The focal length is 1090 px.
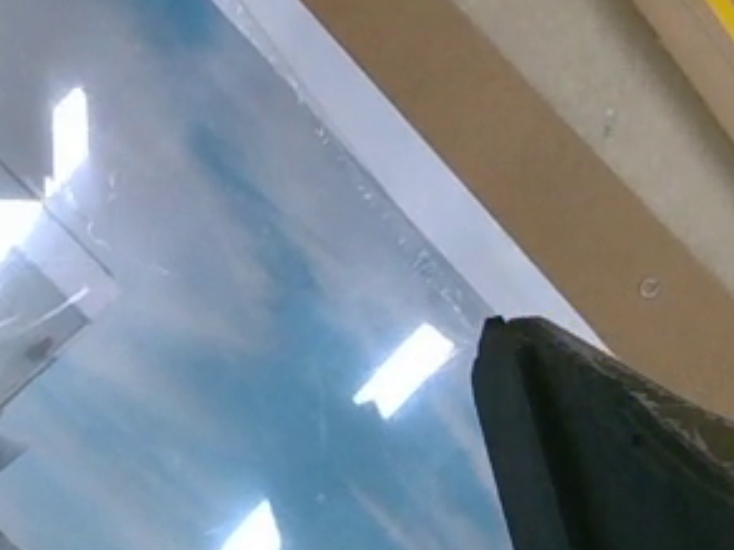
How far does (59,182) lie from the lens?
0.24 metres

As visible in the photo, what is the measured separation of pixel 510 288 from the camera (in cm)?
27.0

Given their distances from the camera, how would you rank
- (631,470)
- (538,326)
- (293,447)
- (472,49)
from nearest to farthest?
(631,470)
(538,326)
(472,49)
(293,447)

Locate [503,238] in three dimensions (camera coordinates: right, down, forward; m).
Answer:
(0.031, -0.009, 0.266)

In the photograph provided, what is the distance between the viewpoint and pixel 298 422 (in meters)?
0.27

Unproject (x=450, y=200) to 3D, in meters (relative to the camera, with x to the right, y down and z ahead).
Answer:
(0.019, -0.018, 0.260)

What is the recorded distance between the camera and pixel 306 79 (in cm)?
24.6

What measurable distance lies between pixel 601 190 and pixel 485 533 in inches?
3.63

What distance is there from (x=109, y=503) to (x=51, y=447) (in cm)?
2.1

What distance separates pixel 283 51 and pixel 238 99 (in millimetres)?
15

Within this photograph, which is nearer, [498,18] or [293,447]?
[498,18]

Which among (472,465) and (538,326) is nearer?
(538,326)

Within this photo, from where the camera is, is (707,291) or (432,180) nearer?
(432,180)

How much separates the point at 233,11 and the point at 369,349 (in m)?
0.09

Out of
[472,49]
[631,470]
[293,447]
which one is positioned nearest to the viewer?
[631,470]

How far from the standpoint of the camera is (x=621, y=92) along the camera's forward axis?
0.26 metres

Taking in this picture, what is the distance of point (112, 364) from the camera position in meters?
0.26

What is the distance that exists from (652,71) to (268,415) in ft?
0.40

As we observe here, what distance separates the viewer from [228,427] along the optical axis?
0.882 ft

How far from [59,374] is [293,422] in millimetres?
58

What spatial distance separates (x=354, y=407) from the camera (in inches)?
10.73

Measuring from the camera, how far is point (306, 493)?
0.911 ft

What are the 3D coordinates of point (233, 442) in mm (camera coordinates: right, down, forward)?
(-34, 41, 270)
